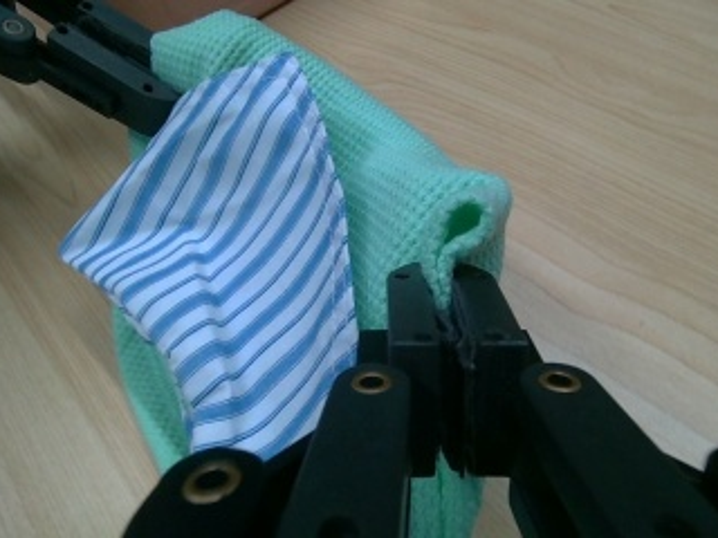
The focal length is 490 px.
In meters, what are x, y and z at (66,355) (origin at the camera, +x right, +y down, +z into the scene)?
(-0.110, 0.033, 0.192)

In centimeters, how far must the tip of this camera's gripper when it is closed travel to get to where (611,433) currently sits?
5.9

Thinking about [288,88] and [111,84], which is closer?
[288,88]

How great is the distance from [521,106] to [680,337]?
134 mm

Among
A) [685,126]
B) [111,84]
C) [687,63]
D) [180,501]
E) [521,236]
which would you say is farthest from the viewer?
[687,63]

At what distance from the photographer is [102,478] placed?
162 mm

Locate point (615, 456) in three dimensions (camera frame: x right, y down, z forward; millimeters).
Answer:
(29, 21, 52)

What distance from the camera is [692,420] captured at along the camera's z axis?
0.465ft

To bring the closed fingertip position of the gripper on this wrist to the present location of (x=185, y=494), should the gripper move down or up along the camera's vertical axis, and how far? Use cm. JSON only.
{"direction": "down", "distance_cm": 1.8}

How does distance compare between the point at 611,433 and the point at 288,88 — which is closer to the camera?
the point at 611,433

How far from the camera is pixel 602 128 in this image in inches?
8.62

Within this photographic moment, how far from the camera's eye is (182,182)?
0.440 ft

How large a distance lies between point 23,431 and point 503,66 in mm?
267

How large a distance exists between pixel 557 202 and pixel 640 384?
3.18 inches

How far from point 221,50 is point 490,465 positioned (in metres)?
0.125

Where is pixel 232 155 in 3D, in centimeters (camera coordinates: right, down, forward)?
(-3.3, -3.0, 13.1)

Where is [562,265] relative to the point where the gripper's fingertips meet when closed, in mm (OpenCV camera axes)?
(60, -8, 69)

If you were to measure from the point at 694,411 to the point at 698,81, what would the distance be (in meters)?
0.174

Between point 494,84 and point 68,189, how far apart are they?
0.721ft

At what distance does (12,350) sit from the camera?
197 millimetres

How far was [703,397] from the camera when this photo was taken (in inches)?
5.69

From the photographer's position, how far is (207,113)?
12.9 cm

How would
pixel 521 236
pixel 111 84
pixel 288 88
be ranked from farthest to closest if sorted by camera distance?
pixel 521 236 → pixel 111 84 → pixel 288 88

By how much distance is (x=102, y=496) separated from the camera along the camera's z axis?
0.521 feet

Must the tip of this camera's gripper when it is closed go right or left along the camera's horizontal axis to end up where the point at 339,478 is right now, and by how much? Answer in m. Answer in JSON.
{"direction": "left", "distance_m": 0.019}

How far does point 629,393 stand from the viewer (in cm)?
14.9

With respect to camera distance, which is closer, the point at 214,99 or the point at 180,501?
the point at 180,501
